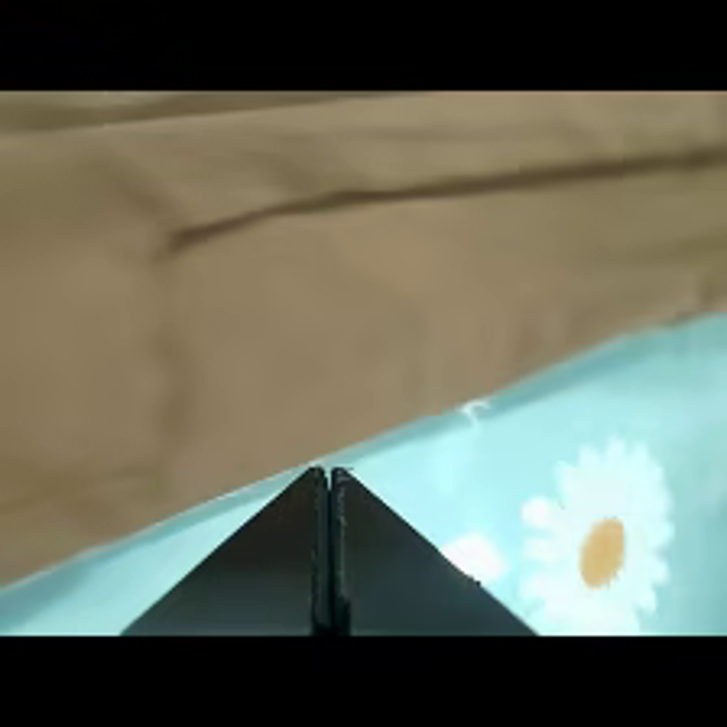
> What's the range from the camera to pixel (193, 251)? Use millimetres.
262 mm
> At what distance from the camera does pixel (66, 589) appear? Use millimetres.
250 mm
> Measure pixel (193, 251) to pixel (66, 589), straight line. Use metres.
0.117 m
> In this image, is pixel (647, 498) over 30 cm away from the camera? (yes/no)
yes
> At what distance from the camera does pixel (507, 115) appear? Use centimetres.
33.2 cm
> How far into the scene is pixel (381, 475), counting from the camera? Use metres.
0.315 m
